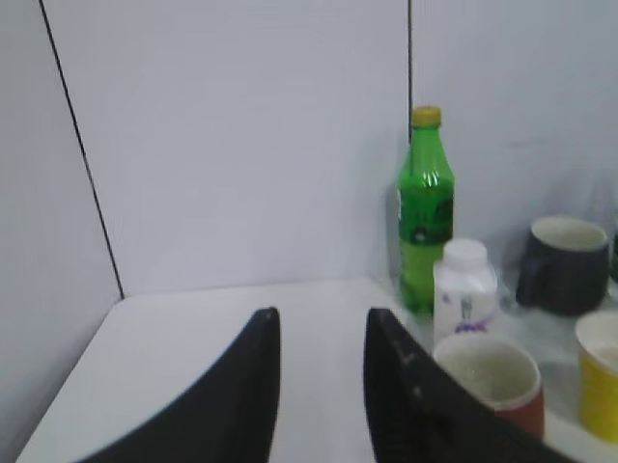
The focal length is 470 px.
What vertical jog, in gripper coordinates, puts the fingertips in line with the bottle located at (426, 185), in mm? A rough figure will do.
Down 77 mm
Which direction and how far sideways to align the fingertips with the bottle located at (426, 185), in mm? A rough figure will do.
Right 120 mm
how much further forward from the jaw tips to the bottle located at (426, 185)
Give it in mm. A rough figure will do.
390 mm
